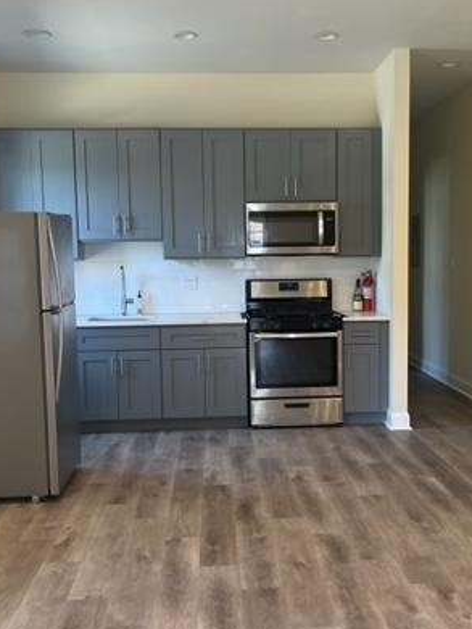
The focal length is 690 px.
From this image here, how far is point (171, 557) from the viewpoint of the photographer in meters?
3.04

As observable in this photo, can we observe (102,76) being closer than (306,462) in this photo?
No

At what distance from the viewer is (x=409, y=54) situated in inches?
195

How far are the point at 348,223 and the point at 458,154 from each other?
5.45 feet

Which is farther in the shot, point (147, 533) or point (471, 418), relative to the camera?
point (471, 418)

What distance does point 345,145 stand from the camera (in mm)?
5333

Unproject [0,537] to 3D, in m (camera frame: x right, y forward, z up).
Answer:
(-1.12, 3.33, -1.07)

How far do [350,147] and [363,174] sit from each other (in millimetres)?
232

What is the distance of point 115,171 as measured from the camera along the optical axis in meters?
5.30

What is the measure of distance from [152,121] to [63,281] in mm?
2046

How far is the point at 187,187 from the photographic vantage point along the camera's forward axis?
5324 mm

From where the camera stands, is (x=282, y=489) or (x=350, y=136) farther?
(x=350, y=136)

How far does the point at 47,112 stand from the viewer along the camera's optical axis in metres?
5.53

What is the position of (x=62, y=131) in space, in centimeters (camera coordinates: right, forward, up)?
(-130, 526, 137)

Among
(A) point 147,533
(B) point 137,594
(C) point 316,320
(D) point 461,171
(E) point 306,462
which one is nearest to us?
(B) point 137,594

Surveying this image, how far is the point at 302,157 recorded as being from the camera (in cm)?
533

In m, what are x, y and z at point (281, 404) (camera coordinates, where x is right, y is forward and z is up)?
(0.34, 5.15, -0.67)

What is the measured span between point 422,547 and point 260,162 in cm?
325

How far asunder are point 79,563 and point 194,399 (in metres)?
2.22

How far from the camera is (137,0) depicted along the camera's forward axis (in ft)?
12.8

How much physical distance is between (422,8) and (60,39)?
2.31 meters

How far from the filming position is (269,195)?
210 inches

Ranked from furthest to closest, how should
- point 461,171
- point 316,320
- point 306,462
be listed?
point 461,171
point 316,320
point 306,462
